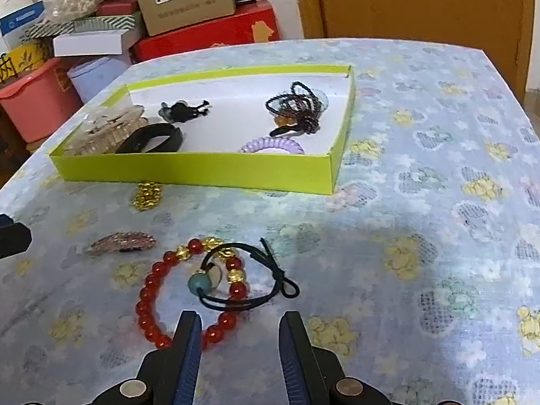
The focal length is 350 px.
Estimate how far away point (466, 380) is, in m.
0.125
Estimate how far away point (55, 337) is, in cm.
19.7
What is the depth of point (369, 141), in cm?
25.5
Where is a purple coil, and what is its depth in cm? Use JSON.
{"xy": [260, 143], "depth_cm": 27.0}
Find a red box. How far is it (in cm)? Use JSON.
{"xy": [254, 22], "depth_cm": 79.2}
